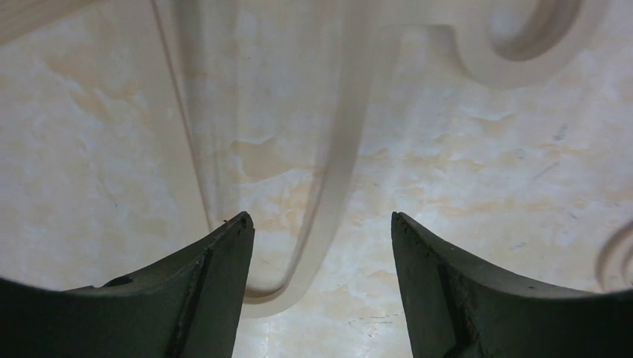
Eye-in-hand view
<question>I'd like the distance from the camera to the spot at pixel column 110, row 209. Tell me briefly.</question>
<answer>Close to 9.2 inches.</answer>
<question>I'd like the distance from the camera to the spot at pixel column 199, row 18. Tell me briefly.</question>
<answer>Close to 7.3 inches.</answer>
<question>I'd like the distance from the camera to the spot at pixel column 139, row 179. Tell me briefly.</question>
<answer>Close to 8.8 inches.</answer>
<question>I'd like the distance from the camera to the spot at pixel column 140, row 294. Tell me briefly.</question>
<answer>Close to 2.3 inches.</answer>
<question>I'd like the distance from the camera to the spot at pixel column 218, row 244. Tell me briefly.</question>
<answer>Close to 4.0 inches.</answer>
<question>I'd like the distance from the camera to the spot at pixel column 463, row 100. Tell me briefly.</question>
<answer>Close to 7.7 inches.</answer>
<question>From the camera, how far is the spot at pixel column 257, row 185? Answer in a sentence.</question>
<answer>It's about 8.7 inches away.</answer>
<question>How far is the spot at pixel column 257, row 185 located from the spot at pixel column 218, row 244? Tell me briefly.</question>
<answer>Straight line: 4.7 inches.</answer>
